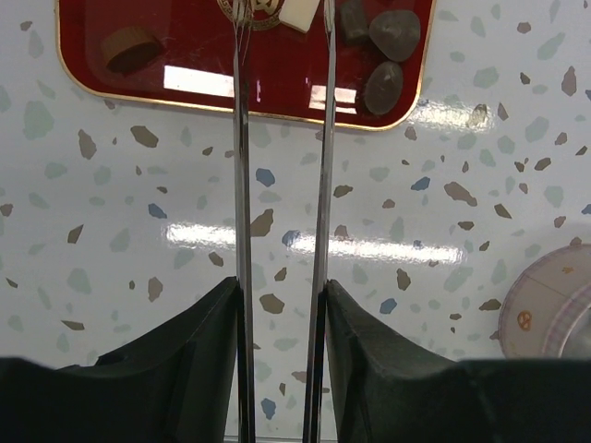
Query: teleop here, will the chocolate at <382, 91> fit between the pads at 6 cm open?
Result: yes
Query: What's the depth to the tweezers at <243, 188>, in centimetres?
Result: The camera is 27.3 cm from the tweezers at <243, 188>.
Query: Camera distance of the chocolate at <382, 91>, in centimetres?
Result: Close to 24.3 cm.
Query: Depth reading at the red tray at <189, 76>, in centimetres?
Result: Looks like 25.2 cm.
